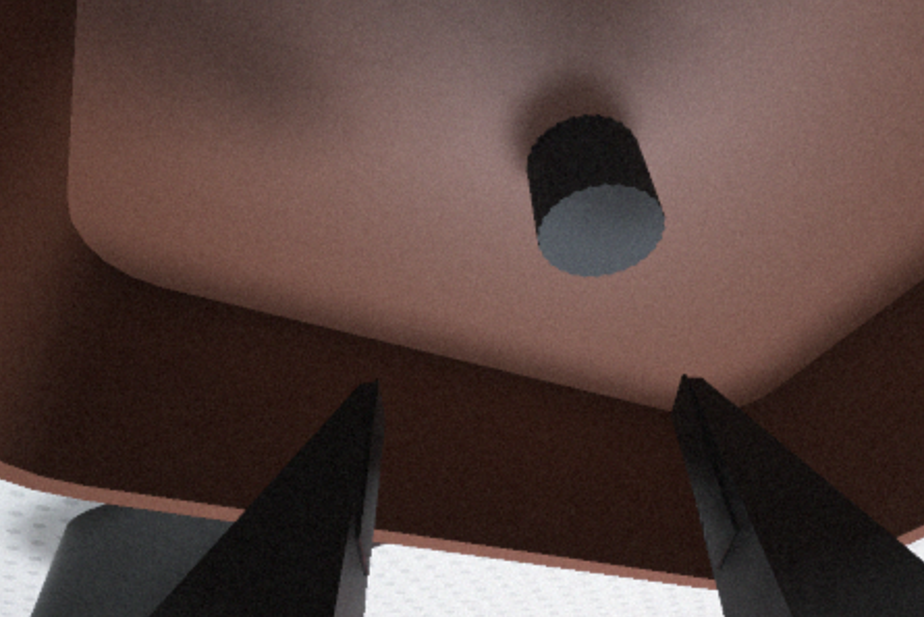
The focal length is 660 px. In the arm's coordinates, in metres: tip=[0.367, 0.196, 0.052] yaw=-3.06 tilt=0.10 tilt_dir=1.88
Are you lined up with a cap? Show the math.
Cap: pixel (592, 196)
Going straight down, the gripper lands at: (505, 188)
Offset right in the picture ~ 0.015 m
Offset up in the picture ~ 0.017 m
Picture right, in the arm's axes = (cos(yaw), sin(yaw)) = (cos(-3.06), sin(-3.06)) = (-0.997, -0.082)
Picture up, in the arm's axes = (-sin(yaw), cos(yaw)) = (0.082, -0.997)
Move = offset right * picture right + offset up * picture up = 0.015 * (-0.997, -0.082) + 0.017 * (0.082, -0.997) = (-0.014, -0.018) m
Target = tip + move = (0.367, 0.196) + (-0.014, -0.018) = (0.353, 0.178) m
Length of the move = sqrt((-0.014)**2 + (-0.018)**2) = 0.023 m
Lined up (within 0.02 m)? 0.023 >= 0.02, so no
